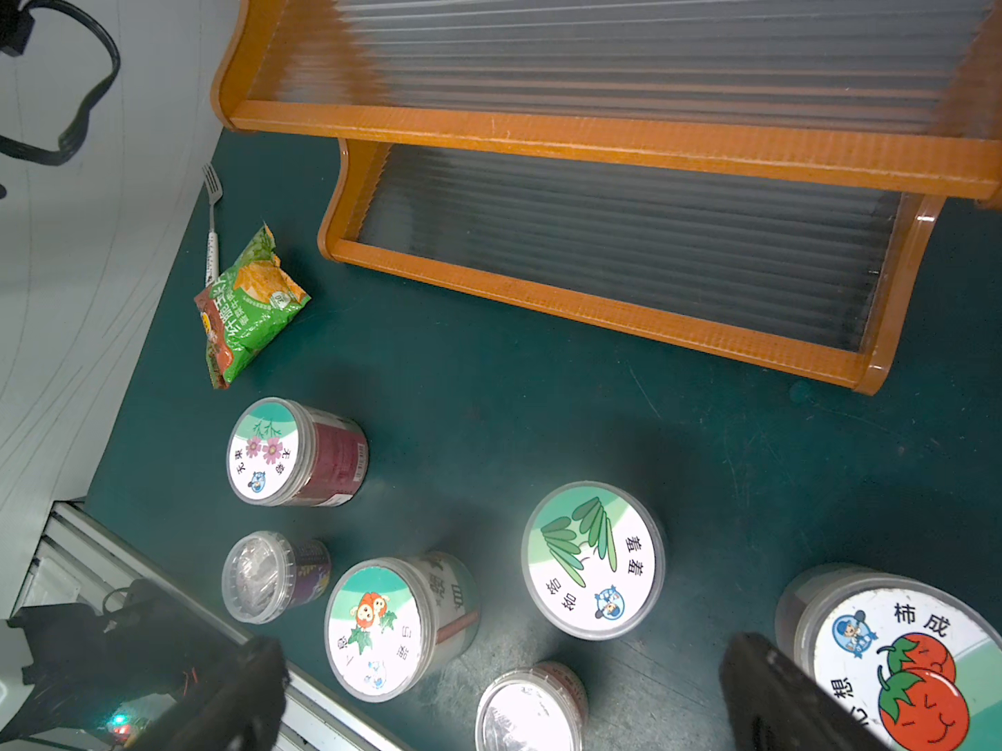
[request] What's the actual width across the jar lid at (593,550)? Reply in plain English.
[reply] The jar lid at (593,550) is roughly 8.3 cm across.
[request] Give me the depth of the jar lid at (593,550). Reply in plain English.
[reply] The depth of the jar lid at (593,550) is 27.6 cm.
